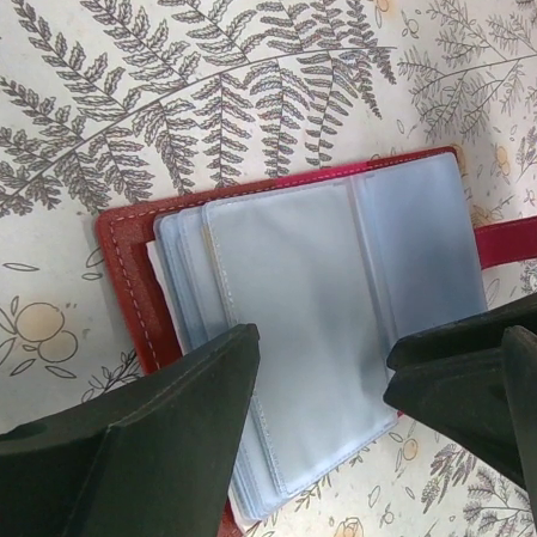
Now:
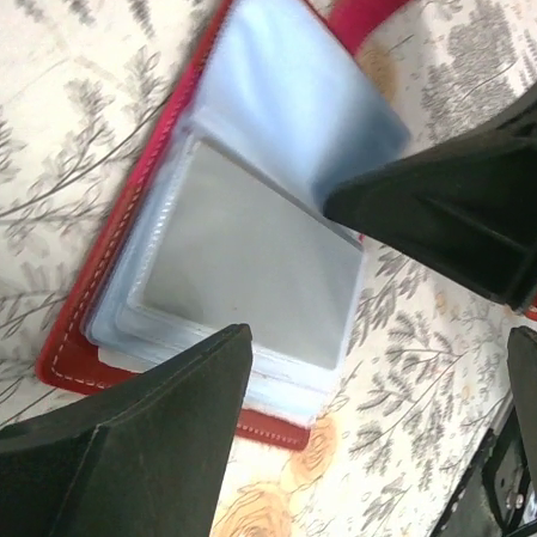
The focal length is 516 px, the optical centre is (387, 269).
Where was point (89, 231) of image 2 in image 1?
hidden
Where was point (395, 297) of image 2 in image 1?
hidden
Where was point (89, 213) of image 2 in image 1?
hidden
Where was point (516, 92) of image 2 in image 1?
out of view
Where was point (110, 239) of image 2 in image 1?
hidden
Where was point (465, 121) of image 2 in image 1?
out of view
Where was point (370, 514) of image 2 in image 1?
out of view
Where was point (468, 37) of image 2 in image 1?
out of view
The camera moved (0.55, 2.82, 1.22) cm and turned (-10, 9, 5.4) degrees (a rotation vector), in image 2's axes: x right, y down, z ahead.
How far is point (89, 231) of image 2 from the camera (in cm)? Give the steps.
Match in image 1: hidden, so can't triangulate
Depth ≈ 13.9 cm
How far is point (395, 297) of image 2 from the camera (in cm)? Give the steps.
Match in image 1: hidden, so can't triangulate
Depth ≈ 26.0 cm
